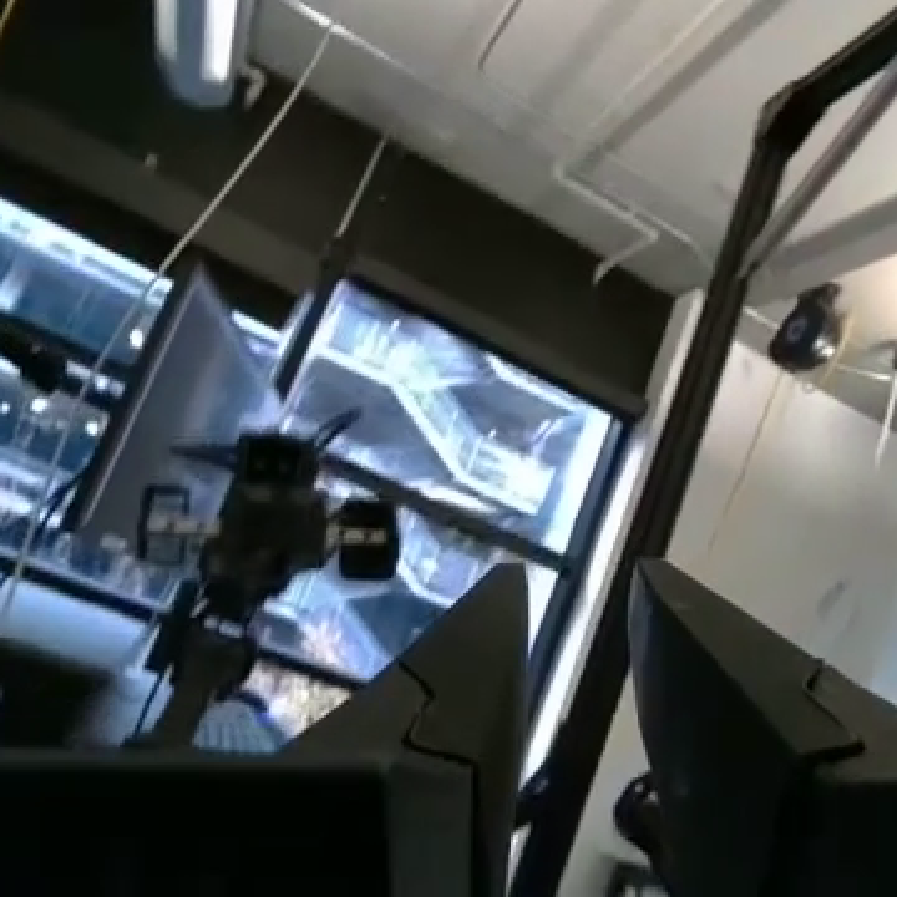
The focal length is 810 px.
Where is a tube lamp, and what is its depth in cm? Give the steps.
Pixel: (200, 46)
Endpoints: (155, 54), (245, 54)
Size in pixels = 245 - 155 = 90 px
Physical size ≈ 26.5 cm
Distance from the camera = focal length × physical size / size in pixels = 810 × 26.5 / 90 = 238.5 cm
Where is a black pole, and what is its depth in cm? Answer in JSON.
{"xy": [688, 389], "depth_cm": 85.2}
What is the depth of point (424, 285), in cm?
360.5
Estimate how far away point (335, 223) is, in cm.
354.6
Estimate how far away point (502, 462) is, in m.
3.69
